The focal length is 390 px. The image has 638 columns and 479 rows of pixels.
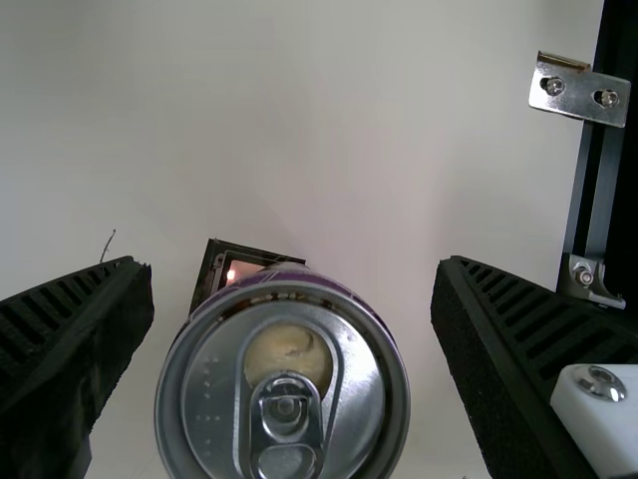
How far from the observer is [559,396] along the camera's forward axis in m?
0.07

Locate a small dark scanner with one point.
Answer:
[240, 268]

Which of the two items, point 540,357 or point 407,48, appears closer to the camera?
point 540,357

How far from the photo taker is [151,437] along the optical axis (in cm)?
22.3

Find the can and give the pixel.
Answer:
[284,399]

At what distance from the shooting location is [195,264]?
0.23 metres

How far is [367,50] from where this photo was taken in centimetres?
24.6

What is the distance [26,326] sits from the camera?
80mm

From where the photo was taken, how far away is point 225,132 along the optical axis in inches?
9.27

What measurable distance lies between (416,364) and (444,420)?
1.55 inches

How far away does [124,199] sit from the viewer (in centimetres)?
22.8

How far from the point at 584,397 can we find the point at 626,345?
22 millimetres

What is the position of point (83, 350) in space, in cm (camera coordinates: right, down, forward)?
(-4.8, 2.4, 7.8)

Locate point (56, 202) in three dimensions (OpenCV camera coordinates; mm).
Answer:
(-153, -18, 224)

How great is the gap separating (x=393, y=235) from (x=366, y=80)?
0.10 metres

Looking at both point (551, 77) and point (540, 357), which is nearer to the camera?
point (540, 357)

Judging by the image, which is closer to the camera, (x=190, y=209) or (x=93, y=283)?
(x=93, y=283)

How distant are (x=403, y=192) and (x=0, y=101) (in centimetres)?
24.4

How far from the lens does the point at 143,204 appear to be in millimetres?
229
